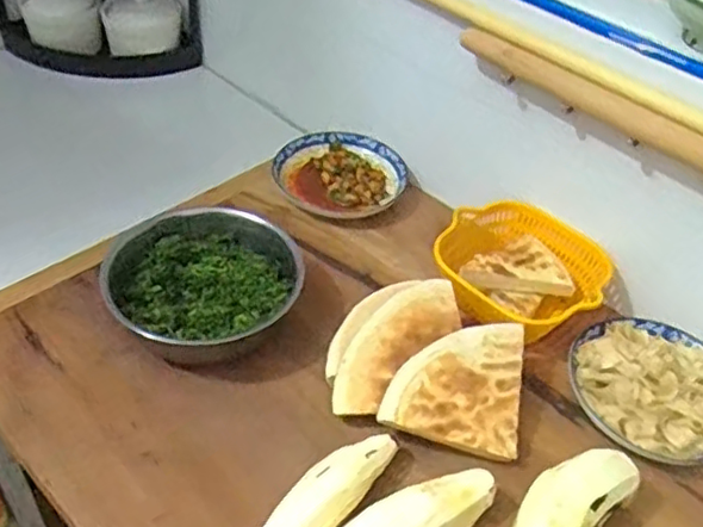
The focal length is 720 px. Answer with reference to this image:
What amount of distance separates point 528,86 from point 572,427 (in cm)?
35.9

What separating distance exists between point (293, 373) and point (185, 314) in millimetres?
127

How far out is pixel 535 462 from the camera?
2.234 feet

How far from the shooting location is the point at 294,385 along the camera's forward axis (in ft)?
2.341

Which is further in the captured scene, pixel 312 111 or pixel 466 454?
pixel 312 111

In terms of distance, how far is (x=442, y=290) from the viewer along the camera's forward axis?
2.420 feet

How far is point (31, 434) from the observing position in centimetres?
64.6

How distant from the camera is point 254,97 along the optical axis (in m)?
1.329

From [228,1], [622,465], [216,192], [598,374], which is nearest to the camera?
[622,465]

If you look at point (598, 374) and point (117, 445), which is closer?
point (117, 445)

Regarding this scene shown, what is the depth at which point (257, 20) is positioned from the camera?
1167mm

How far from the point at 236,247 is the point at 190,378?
169 mm

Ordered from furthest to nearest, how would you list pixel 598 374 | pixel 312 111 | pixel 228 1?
pixel 312 111
pixel 228 1
pixel 598 374

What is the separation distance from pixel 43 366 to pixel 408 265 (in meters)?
0.428

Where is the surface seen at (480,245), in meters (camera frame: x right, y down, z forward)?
(0.156, -0.022, 0.868)

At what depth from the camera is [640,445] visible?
68.6 cm

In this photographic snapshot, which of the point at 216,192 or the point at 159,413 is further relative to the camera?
the point at 216,192

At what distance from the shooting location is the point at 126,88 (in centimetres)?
119.1

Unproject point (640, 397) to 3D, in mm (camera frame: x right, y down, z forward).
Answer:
(281, 131, 700)

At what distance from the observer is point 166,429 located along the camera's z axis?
26.26 inches

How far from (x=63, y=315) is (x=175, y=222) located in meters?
0.155

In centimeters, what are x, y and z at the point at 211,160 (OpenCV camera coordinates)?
(-28.6, -21.1, 146.8)

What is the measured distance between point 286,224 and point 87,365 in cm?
31.7
